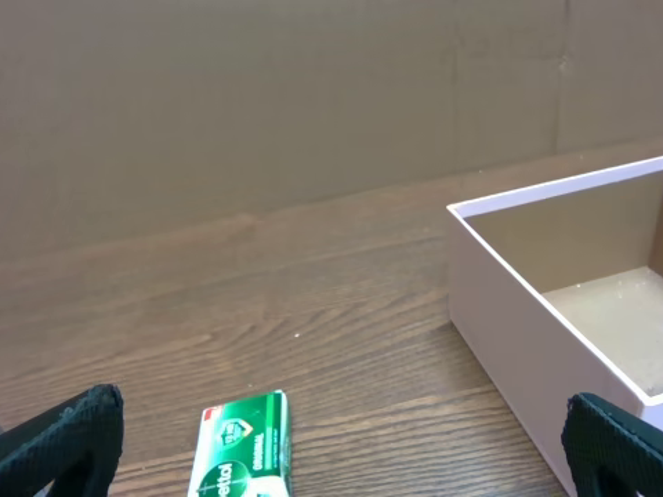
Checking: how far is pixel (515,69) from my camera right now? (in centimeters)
I'd estimate 56.2 cm.
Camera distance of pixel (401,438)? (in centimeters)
Somewhere near 27.7 cm.
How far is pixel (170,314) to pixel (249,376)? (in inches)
That's roughly 5.2 in.
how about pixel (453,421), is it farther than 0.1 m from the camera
yes
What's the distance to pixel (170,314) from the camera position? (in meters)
Looks like 0.437 m.
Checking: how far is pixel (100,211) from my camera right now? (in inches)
23.3 in from the camera.
